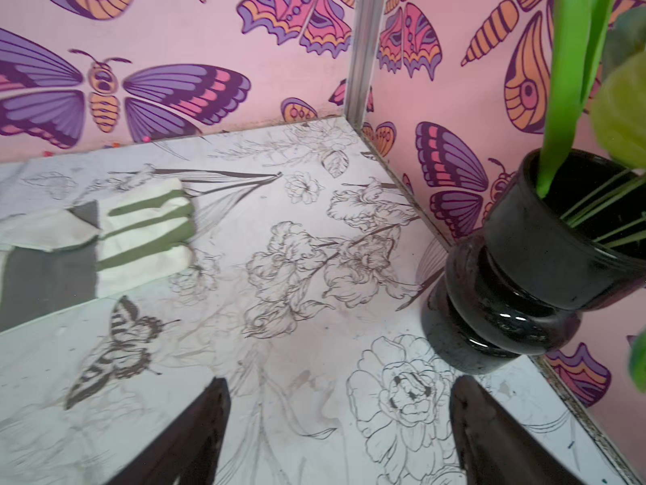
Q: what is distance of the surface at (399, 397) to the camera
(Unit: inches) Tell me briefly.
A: In camera coordinates, the surface at (399, 397) has a depth of 9.6 inches.
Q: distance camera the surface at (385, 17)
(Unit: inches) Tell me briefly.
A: Seen from the camera, the surface at (385, 17) lies at a depth of 16.8 inches.
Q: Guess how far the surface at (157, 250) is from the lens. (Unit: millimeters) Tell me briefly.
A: The distance between the lens and the surface at (157, 250) is 315 millimeters.
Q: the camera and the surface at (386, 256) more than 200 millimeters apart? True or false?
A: true
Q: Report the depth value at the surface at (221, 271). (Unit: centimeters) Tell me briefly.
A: From where the picture was taken, the surface at (221, 271) is about 30.9 centimeters away.
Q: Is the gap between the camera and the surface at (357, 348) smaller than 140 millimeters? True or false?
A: false
